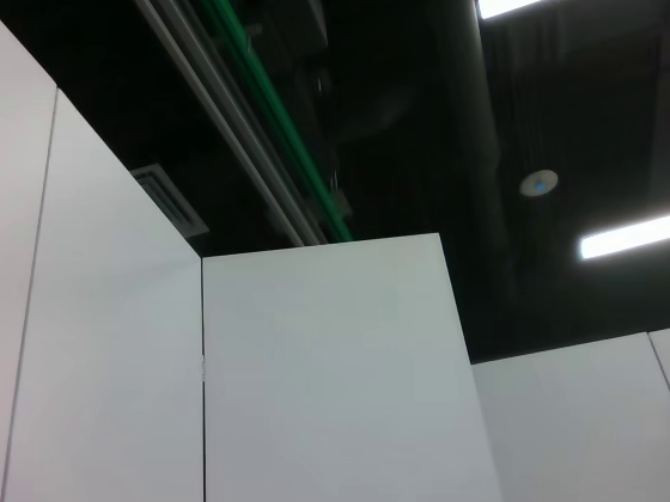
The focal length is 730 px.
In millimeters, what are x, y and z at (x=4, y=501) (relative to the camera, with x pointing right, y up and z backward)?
(-262, -199, -579)

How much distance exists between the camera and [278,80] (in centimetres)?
274.8

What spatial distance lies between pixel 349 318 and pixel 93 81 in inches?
73.83

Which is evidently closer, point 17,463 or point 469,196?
point 17,463

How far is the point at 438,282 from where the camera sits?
112.7 cm

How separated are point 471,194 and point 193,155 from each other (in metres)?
1.451

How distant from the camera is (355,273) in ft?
3.772

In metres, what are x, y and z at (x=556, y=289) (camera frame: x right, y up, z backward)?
(1.330, -0.234, -4.389)

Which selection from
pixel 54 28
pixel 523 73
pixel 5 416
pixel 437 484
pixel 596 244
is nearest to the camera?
pixel 5 416

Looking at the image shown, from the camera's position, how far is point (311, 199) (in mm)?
3301

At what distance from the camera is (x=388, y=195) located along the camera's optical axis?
3743mm

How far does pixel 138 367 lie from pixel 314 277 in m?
0.360

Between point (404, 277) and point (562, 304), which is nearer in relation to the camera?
point (404, 277)

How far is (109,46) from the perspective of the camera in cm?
246.4

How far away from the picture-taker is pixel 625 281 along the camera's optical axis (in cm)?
424.7

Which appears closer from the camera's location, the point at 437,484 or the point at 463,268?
the point at 437,484

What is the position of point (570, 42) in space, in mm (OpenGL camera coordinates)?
(942, 838, -2971)

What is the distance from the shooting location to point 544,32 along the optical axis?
2.930m

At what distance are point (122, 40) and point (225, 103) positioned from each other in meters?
0.386

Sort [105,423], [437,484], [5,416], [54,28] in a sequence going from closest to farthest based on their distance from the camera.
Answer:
1. [5,416]
2. [105,423]
3. [437,484]
4. [54,28]

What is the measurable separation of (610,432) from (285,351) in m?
0.700

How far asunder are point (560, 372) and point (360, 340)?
23.69 inches

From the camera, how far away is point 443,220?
392.2cm
